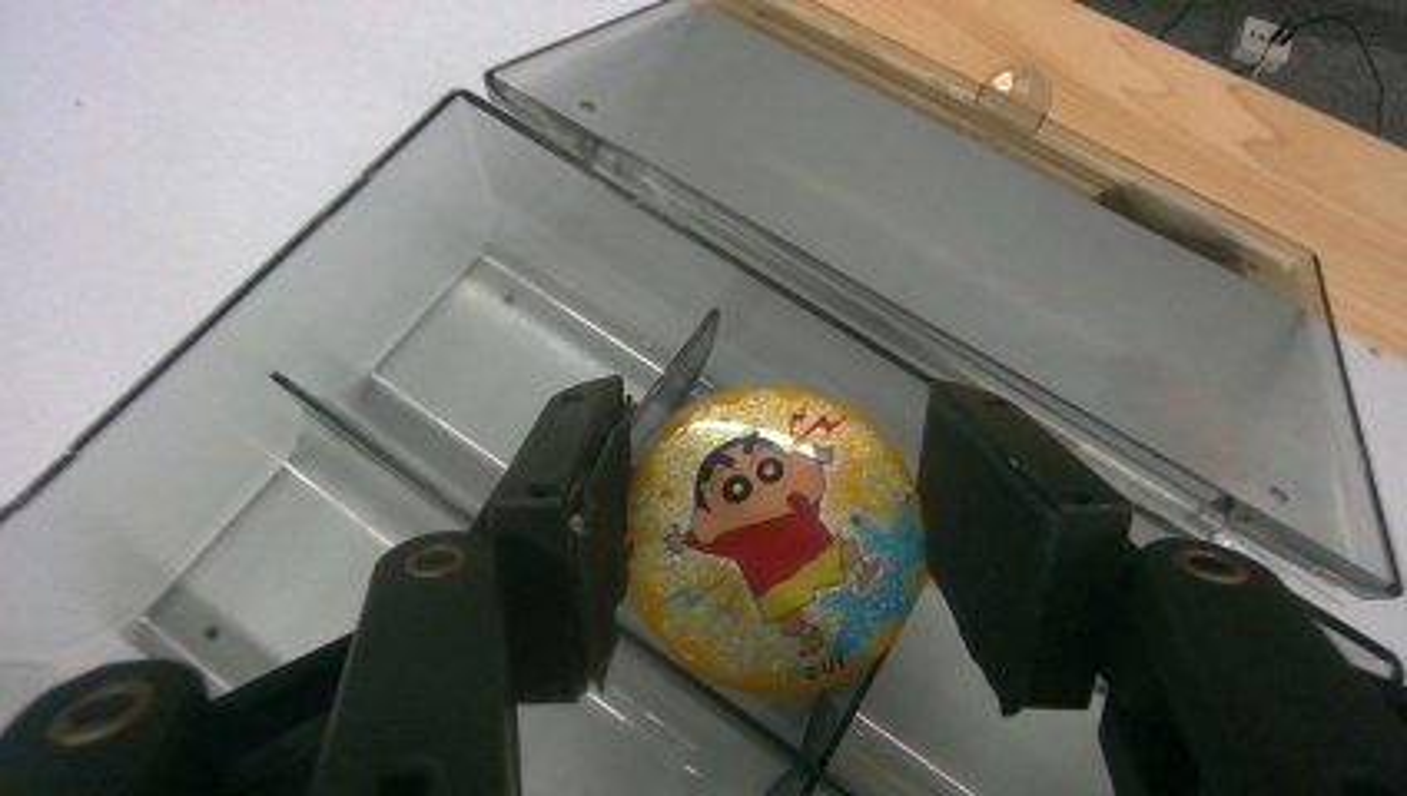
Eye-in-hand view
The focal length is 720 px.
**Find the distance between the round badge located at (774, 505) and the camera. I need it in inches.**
3.4in

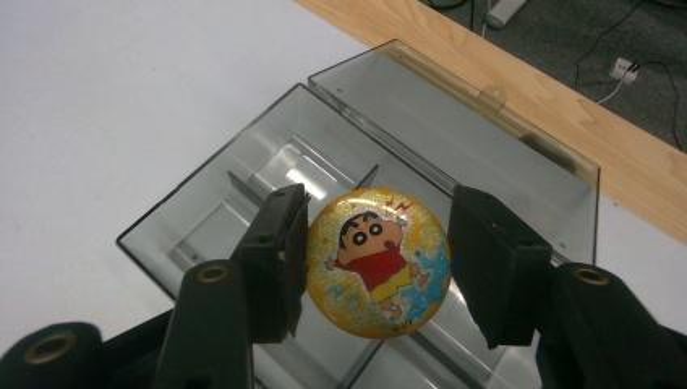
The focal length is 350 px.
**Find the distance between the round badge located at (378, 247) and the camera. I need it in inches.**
3.4in

